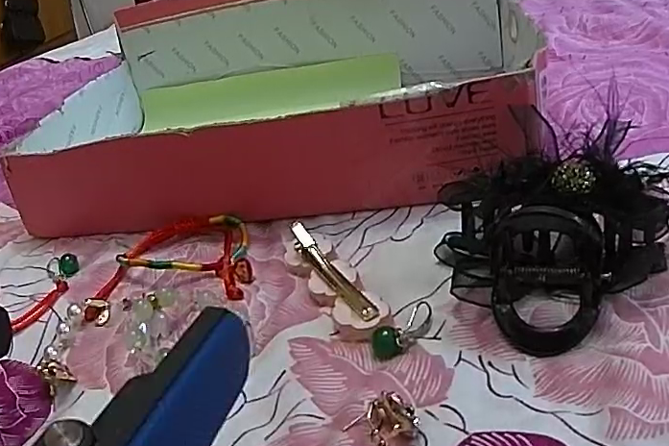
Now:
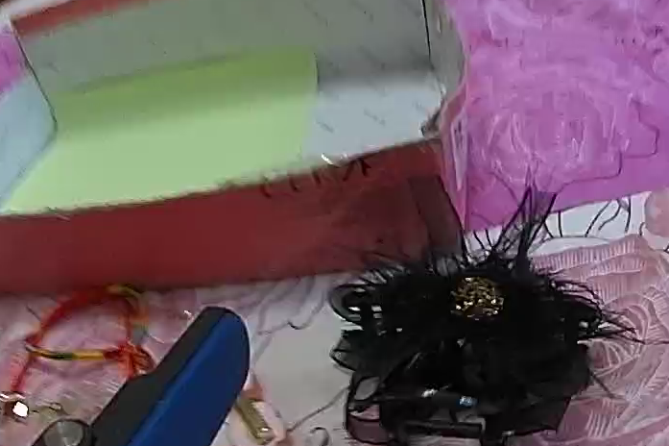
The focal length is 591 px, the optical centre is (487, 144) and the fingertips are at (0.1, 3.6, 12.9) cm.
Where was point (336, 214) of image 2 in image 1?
[440, 139]
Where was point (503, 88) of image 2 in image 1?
[571, 84]
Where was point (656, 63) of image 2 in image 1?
out of view
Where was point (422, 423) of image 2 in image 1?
[528, 273]
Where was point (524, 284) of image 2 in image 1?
[612, 168]
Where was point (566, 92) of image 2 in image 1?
[627, 83]
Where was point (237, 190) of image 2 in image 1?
[357, 110]
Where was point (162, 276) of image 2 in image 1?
[262, 209]
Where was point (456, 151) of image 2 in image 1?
[542, 99]
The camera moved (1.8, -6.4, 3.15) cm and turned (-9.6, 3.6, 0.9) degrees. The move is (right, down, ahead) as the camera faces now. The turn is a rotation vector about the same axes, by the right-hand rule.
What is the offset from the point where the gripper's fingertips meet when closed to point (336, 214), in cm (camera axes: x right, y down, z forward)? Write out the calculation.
Same point in image 1: (440, 139)
Lens distortion: small
Without the rotation = (440, 139) rotated by (9.6, -3.6, -0.9) degrees = (400, 40)
Parallax in y = 40 - 214 = -174 px
Pixels from centre = 40 - 144 = -104 px
Depth = (focal length * move down - pixels from centre * move ahead) / parallax = (591 * (-6.4) - (-104) * 3.15) / (-174) = (-3782.4 - (-327.6)) / (-174) = -3454.8 / (-174) = 19.9 cm
Right of the camera ~ -5.2 cm
Down from the camera ~ 2.4 cm
From the fingertips = (right, down, depth) - fingertips = (-5.2, 2.4, 19.9) - (0.1, 3.6, 12.9) = (-5.3, -1.2, 7.0) cm
If I closed now, would that point be between the fingertips? no
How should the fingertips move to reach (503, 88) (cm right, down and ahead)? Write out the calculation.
Same point in image 1: (571, 84)
Lens distortion: small
Without the rotation = (571, 84) rotated by (9.6, -3.6, -0.9) degrees = (534, -19)
Parallax in y = -19 - 88 = -107 px
Pixels from centre = -19 - 144 = -163 px
Depth = (focal length * move down - pixels from centre * move ahead) / parallax = (591 * (-6.4) - (-163) * 3.15) / (-107) = (-3782.4 - (-513.45)) / (-107) = -3268.95 / (-107) = 30.6 cm
Right of the camera = (x - centre x) * depth / focal length = (503 - 487) * 30.6 / 591 = 0.8 cm
Down from the camera = (y - centre y) * depth / focal length = (88 - 144) * 30.6 / 591 = -2.9 cm
From the fingertips = (right, down, depth) - fingertips = (0.8, -2.9, 30.6) - (0.1, 3.6, 12.9) = (0.7, -6.5, 17.7) cm
If I closed now, would that point be between the fingertips? no
